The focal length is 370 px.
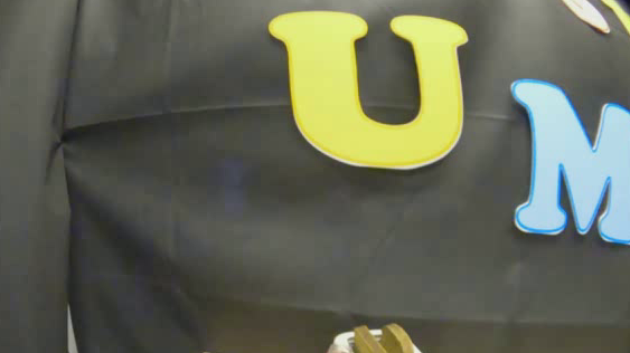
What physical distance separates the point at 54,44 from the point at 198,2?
0.388 meters

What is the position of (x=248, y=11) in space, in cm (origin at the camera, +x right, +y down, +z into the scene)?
(-10.0, -39.3, 66.8)

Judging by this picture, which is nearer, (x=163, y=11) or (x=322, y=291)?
(x=322, y=291)

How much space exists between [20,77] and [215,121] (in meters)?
0.478

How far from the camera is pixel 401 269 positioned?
24.16 inches

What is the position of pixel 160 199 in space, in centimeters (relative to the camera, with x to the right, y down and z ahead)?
(-30.8, 4.7, 66.8)

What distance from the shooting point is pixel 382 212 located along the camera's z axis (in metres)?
0.620

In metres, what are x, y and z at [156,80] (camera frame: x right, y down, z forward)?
(-0.312, -0.244, 0.683)

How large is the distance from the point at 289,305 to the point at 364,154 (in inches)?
13.54

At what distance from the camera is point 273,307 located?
64.1 centimetres

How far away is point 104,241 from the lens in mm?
677

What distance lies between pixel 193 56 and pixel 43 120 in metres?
0.390

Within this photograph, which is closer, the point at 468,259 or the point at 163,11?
the point at 468,259

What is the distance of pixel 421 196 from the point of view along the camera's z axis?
0.611 metres

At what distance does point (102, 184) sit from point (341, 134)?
0.517 meters

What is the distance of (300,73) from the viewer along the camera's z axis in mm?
633

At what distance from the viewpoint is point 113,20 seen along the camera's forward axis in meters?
0.731

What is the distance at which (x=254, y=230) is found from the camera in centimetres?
64.7

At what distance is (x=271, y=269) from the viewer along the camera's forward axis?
63.8cm

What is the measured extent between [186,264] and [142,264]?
10.9cm

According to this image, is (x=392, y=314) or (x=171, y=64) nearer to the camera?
(x=392, y=314)
